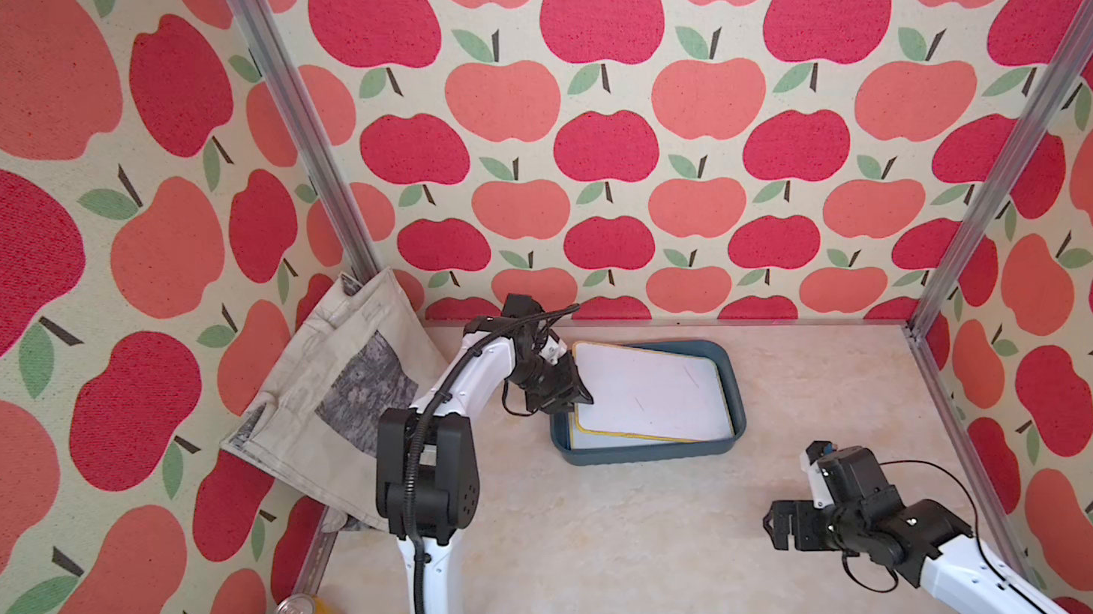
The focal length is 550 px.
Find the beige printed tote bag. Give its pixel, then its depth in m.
(374, 360), 0.906 m
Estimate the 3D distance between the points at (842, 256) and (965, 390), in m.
0.369
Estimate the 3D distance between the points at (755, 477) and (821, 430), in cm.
17.4
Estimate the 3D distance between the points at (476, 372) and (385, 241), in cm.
61.5
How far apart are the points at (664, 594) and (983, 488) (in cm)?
63.8
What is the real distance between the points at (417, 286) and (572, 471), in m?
0.545
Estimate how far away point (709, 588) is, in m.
0.866
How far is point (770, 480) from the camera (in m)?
0.986
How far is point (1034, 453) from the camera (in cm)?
91.7
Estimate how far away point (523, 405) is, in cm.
90.3
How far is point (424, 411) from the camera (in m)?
0.580
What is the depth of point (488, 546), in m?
0.926
